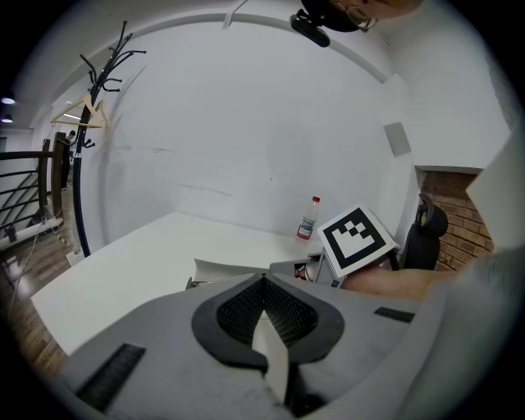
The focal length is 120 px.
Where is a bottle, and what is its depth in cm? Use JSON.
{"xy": [305, 230], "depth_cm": 53.4}
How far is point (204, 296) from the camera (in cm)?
6.0
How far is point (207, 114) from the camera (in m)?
0.49
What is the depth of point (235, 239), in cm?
47.1
